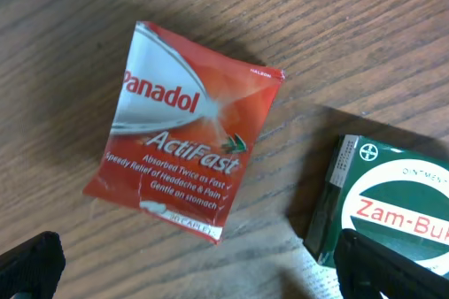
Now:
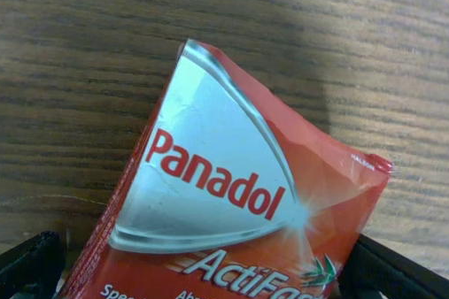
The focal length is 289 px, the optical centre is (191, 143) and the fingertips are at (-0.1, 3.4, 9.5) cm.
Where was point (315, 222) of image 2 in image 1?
[224, 112]
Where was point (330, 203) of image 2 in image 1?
[233, 99]
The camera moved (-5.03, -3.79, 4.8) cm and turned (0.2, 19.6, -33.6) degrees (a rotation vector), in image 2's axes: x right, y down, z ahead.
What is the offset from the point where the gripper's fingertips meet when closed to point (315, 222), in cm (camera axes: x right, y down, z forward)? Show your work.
Match in image 1: (224, 112)
Lens distortion: small
Without the rotation = (224, 112) rotated by (-0.2, -19.6, 33.6) degrees = (141, 108)
Shift in x = 141 − 315 = -174 px
Pixels from centre = 141 − 191 = -50 px
Depth = (focal length × move right − pixels from centre × move ahead) / shift = (289 × (-5.03) − (-50) × 4.8) / (-174) = (-1453.67 − (-240)) / (-174) = -1213.67 / (-174) = 7.0 cm
Right of the camera = (x − centre x) × depth / focal length = (315 − 191) × 7.0 / 289 = 3.0 cm
Down from the camera = (y − centre y) × depth / focal length = (222 − 143) × 7.0 / 289 = 1.9 cm
Offset = (right, down, depth) − fingertips = (3.0, 1.9, 7.0) − (-0.1, 3.4, 9.5) = (3.1, -1.5, -2.5) cm
Between the fingers? no
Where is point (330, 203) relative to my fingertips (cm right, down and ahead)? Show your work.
Match in image 1: (233, 99)
Lens distortion: small
Without the rotation = (233, 99) rotated by (-0.2, -19.6, 33.6) degrees = (156, 102)
Shift in x = 156 − 330 = -174 px
Pixels from centre = 156 − 191 = -35 px
Depth = (focal length × move right − pixels from centre × move ahead) / shift = (289 × (-5.03) − (-35) × 4.8) / (-174) = (-1453.67 − (-168)) / (-174) = -1285.67 / (-174) = 7.4 cm
Right of the camera = (x − centre x) × depth / focal length = (330 − 191) × 7.4 / 289 = 3.6 cm
Down from the camera = (y − centre y) × depth / focal length = (203 − 143) × 7.4 / 289 = 1.5 cm
Offset = (right, down, depth) − fingertips = (3.6, 1.5, 7.4) − (-0.1, 3.4, 9.5) = (3.7, -1.9, -2.1) cm
Between the fingers? no
